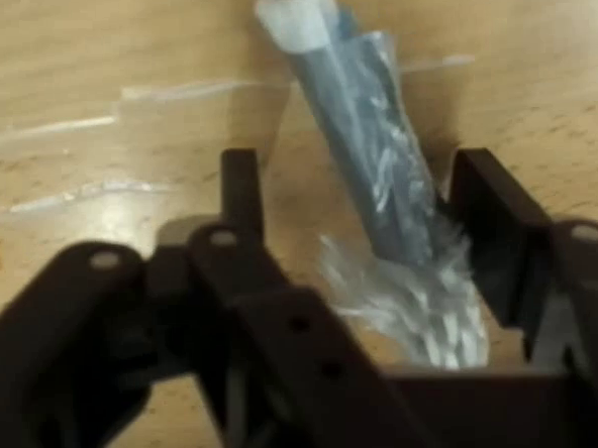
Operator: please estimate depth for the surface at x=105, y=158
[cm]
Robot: 18.1 cm from the camera.
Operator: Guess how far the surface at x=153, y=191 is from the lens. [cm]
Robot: The depth is 18.6 cm.
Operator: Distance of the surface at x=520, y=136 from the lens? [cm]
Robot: The surface at x=520, y=136 sits about 18.5 cm away.
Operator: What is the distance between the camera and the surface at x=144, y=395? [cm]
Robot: 12.2 cm from the camera.
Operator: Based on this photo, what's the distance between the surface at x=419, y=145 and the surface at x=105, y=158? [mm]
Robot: It's about 78 mm.
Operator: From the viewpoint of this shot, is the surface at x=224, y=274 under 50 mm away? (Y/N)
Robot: N
